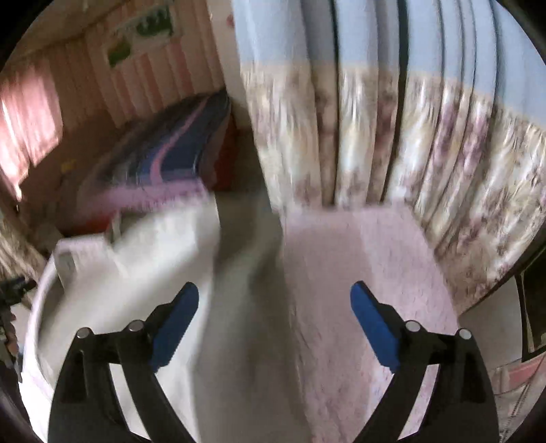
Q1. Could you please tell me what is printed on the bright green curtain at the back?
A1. The curtain at the back isn't bright green; it is pale blue at the top with a patterned lower part.

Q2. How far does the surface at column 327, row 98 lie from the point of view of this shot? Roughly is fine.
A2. approx. 23 cm

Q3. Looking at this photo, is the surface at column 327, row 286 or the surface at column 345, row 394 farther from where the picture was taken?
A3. the surface at column 327, row 286

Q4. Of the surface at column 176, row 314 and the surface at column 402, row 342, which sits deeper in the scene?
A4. the surface at column 176, row 314

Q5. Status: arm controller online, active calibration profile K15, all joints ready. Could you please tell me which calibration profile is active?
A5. Profile K15

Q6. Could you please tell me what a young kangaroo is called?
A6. A young kangaroo is called a joey.

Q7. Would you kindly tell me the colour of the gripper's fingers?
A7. The gripper's fingers are black.

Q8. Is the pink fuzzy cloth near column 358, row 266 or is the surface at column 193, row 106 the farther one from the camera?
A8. the surface at column 193, row 106

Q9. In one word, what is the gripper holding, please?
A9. Nothing

